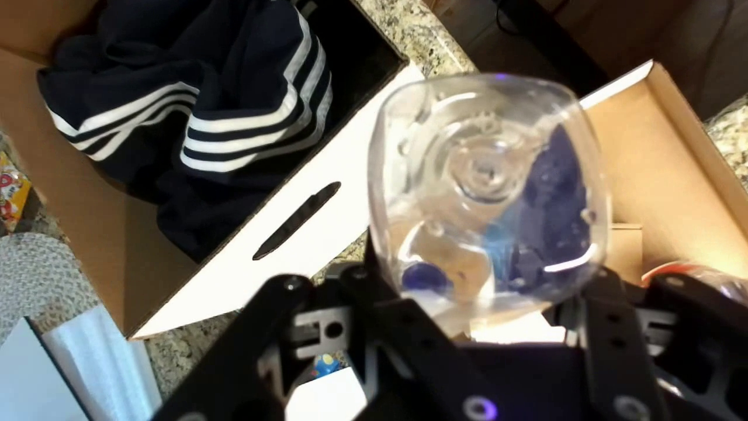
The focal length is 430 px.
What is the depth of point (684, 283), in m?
0.12
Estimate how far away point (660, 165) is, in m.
0.44
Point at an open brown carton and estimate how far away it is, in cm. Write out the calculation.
Location: (672, 169)
Endpoints: (607, 84), (717, 269)
Span in the image = √((717 − 607)² + (269 − 84)²) = 215 px
Physical span ≈ 21.1 cm
Depth = focal length × physical span / span in the image = 430 × 21.1 / 215 = 42.2 cm
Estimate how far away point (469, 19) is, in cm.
137.1
